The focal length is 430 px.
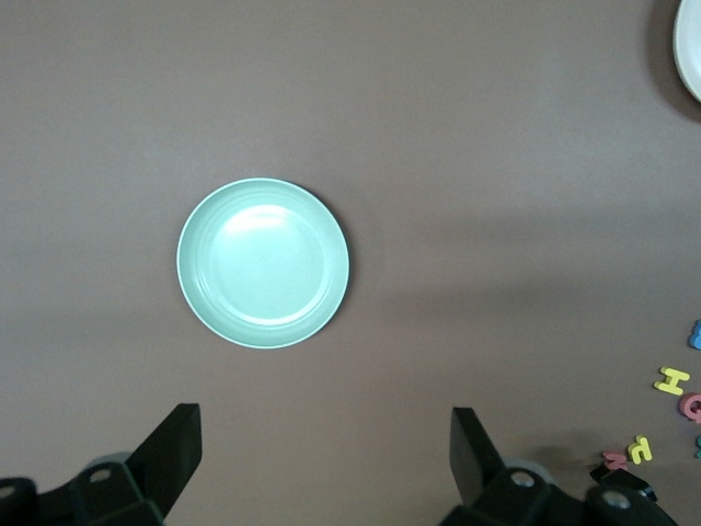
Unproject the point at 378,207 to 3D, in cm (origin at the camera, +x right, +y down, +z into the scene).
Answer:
(2.9, -7.1, 50.3)

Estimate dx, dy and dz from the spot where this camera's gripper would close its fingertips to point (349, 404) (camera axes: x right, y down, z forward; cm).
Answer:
(0.5, 11.4, 37.9)

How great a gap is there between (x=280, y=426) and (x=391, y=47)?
48.0 cm

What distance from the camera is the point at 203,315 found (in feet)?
1.65

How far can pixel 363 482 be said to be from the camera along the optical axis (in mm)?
562

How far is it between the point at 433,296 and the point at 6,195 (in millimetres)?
527

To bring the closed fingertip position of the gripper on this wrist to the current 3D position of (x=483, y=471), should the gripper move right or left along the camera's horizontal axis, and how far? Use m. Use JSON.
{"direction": "right", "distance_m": 0.045}

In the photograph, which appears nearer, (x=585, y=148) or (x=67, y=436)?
(x=585, y=148)

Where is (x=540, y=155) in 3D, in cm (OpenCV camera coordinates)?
(21.7, -13.1, 49.1)

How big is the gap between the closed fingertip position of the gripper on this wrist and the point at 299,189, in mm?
347

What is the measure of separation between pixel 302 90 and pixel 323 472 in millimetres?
480

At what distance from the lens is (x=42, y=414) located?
549 mm

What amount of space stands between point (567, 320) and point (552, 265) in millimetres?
73

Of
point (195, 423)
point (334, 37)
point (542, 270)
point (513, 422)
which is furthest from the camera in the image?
point (513, 422)

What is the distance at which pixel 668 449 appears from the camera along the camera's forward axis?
1.806 feet

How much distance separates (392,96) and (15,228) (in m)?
0.48

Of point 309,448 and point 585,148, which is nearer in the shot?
point 585,148

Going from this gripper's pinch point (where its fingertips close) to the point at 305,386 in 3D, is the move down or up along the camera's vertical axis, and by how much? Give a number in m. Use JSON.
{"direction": "down", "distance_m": 0.089}

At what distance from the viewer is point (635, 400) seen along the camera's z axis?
0.54m

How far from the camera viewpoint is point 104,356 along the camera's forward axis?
21.08 inches

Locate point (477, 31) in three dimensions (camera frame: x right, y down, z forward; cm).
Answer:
(13.7, -26.4, 47.0)

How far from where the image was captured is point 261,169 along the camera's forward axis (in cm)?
49.6

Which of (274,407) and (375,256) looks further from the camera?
(274,407)

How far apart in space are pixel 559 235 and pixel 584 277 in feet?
0.21

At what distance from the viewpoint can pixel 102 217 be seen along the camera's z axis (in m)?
0.51

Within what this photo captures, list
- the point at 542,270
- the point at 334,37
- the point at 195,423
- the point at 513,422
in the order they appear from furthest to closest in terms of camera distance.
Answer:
the point at 513,422, the point at 542,270, the point at 334,37, the point at 195,423

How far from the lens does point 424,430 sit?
0.55 m
